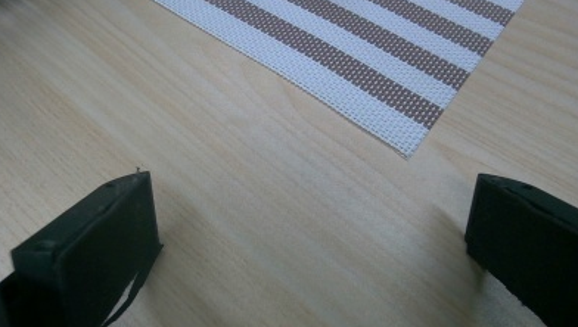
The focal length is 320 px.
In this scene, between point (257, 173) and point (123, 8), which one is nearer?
point (257, 173)

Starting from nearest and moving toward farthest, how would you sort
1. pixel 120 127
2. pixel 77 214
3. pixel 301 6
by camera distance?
pixel 77 214
pixel 120 127
pixel 301 6

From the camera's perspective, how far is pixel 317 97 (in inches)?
4.78

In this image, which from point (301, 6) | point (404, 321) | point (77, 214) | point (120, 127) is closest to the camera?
point (77, 214)

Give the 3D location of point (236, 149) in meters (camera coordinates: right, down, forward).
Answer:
(-0.018, -0.005, 0.112)

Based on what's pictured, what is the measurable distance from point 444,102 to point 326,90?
0.145ft

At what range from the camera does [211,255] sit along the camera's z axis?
0.10m

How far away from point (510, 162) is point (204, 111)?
110 mm

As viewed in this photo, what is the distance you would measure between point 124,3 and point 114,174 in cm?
8.8

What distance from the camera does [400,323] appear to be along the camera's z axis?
0.09 meters

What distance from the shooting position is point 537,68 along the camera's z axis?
129 mm

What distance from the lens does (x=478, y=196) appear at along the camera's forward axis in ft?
0.27

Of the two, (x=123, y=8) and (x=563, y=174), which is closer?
(x=563, y=174)

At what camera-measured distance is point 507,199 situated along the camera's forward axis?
72mm

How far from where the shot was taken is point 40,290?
4.9 cm

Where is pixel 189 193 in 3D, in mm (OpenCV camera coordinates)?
(-33, 10, 105)

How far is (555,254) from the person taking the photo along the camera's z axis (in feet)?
0.20

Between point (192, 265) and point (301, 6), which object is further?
point (301, 6)

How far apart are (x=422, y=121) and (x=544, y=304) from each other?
0.07m

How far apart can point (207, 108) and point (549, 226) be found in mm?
104

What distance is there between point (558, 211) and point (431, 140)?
5.4cm

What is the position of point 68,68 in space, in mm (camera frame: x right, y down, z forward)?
(-90, -39, 127)

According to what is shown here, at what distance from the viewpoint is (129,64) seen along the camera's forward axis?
0.422 ft
